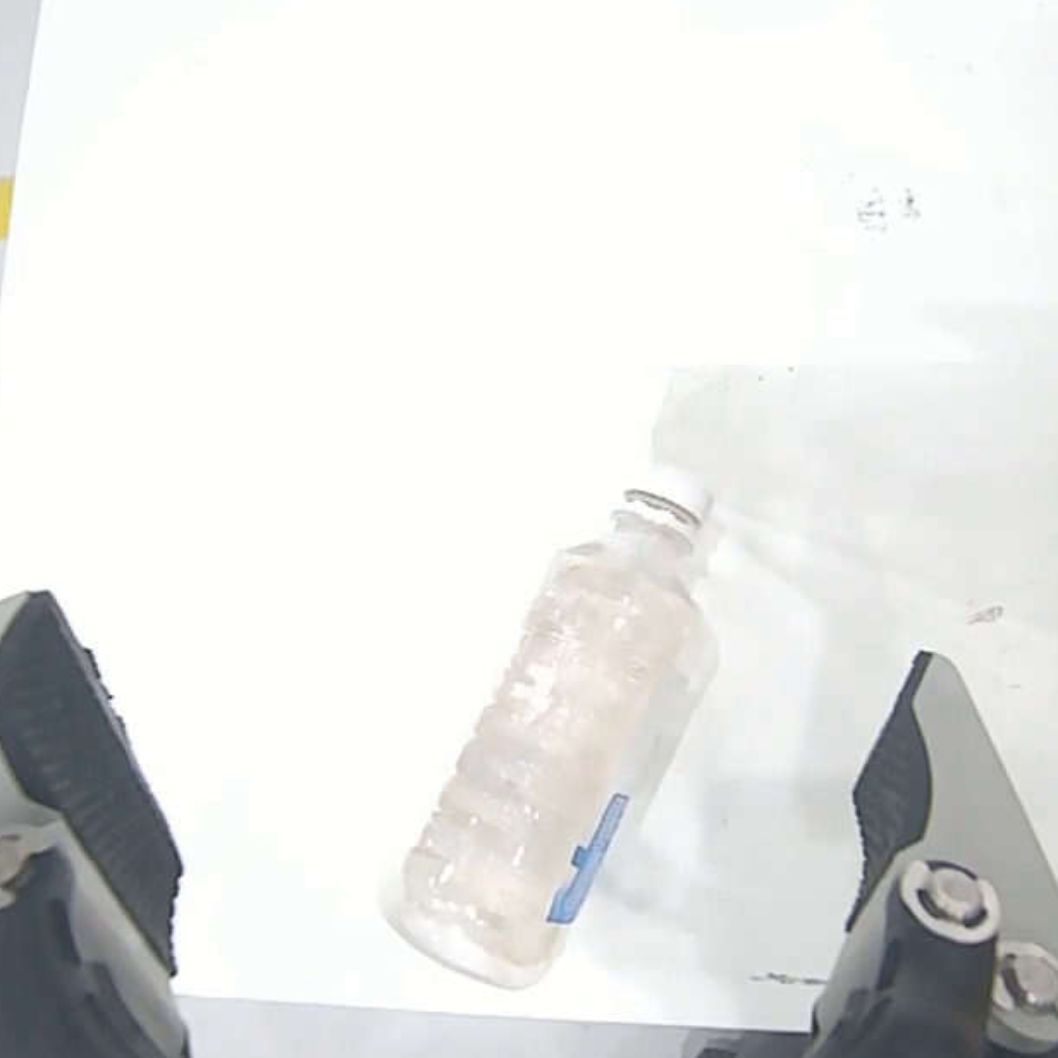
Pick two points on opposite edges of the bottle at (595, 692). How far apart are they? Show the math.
Physical size ≈ 17.9 cm
Edges: (457, 969), (699, 485)
Size in pixels = √((699 - 457)² + (969 - 485)²) = 541 px
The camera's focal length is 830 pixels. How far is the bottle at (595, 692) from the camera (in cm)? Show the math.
Distance = focal length × physical size / size in pixels = 830 × 17.9 / 541 = 27.5 cm
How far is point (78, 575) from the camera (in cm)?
37.0
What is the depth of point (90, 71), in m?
0.409
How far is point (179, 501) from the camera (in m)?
0.366
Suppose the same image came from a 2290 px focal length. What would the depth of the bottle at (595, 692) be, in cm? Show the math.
Distance = focal length × physical size / size in pixels = 2290 × 17.9 / 541 = 75.8 cm
